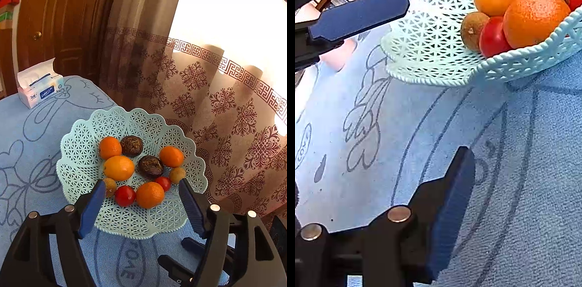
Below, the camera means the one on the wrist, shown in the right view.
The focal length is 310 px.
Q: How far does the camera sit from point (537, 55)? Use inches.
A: 4.4 in
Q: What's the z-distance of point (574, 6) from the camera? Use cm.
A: 14.5 cm
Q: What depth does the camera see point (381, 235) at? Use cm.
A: 8.0 cm
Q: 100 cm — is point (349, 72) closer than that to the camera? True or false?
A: True
